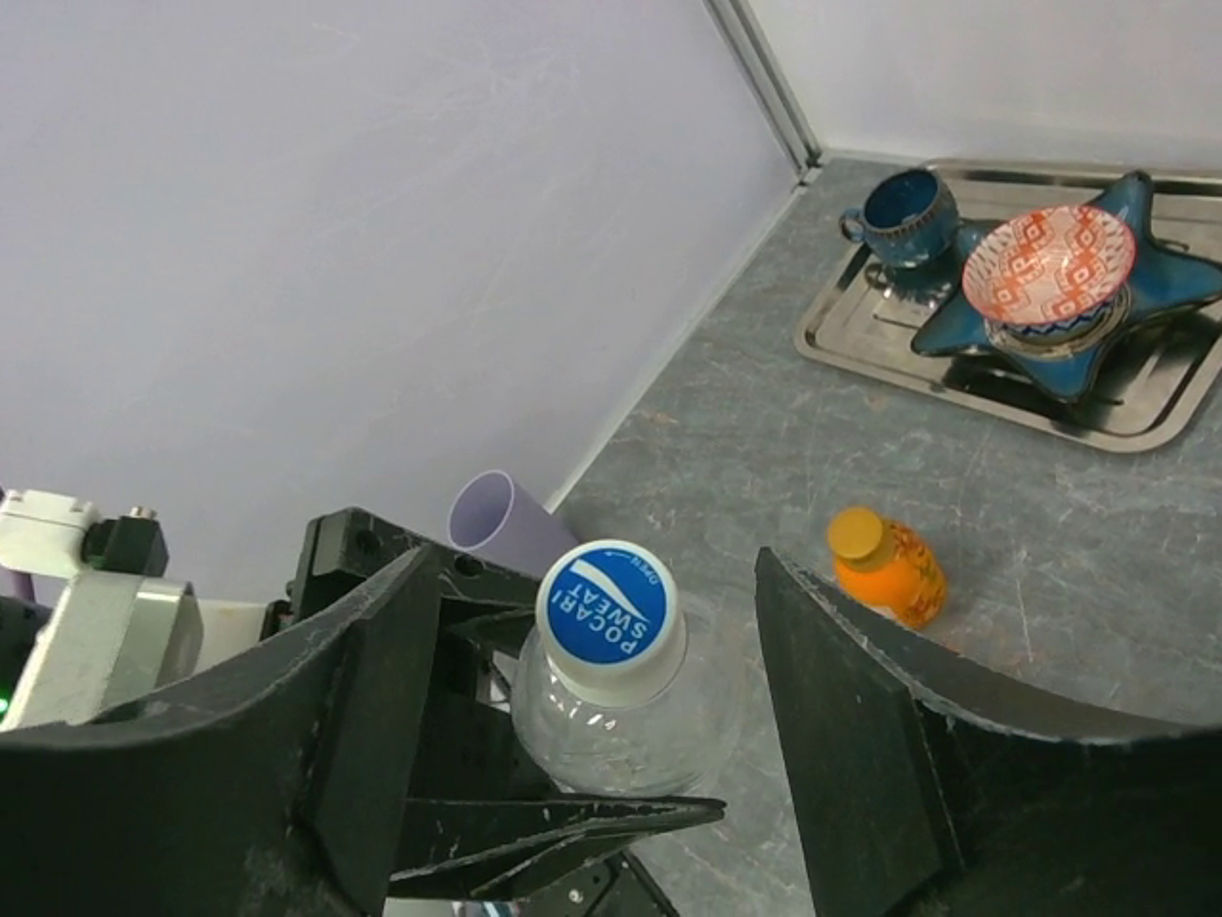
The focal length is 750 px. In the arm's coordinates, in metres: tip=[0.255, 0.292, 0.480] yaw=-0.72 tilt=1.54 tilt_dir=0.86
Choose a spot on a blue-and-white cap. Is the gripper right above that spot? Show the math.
Blue-and-white cap: at (608, 619)
Going straight down, the gripper lands at: (622, 582)
Error right in the image ≈ -0.005 m
Error up in the image ≈ -0.007 m
Image right, in the arm's axes = (cos(yaw), sin(yaw)) = (cos(-0.72), sin(-0.72)) = (0.752, -0.659)
Image up, in the arm's axes = (-sin(yaw), cos(yaw)) = (0.659, 0.752)
Move = error right × image right + error up × image up = -0.005 × (0.752, -0.659) + (-0.007) × (0.659, 0.752) = (-0.008, -0.002) m
Target = tip + move = (0.255, 0.292) + (-0.008, -0.002) = (0.247, 0.290) m
Length of the move = √((-0.008)² + (-0.002)²) = 0.008 m
Lined up (within 0.02 m)? 0.008 < 0.02, so yes
